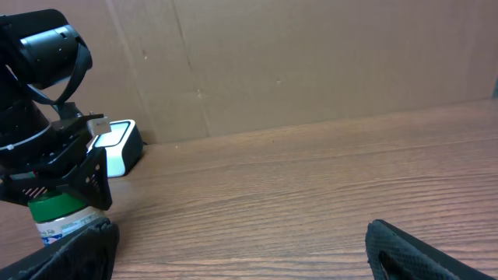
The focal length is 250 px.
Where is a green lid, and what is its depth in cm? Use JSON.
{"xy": [54, 204], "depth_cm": 27.3}
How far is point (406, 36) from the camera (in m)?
0.522
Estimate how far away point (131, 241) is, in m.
0.364
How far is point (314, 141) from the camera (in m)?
0.534
